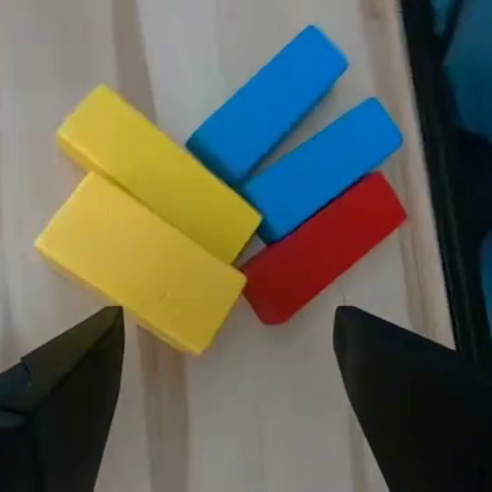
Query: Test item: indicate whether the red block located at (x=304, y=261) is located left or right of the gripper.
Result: Right
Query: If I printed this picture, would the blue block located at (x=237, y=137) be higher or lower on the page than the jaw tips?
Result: Higher
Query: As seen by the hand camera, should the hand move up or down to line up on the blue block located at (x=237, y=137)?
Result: Up
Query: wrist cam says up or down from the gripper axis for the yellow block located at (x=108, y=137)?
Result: Up
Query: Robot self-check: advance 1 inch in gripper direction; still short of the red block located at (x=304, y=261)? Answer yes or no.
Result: Yes
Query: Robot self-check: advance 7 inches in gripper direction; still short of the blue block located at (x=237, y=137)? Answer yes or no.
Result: No
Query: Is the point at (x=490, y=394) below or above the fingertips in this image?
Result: Below
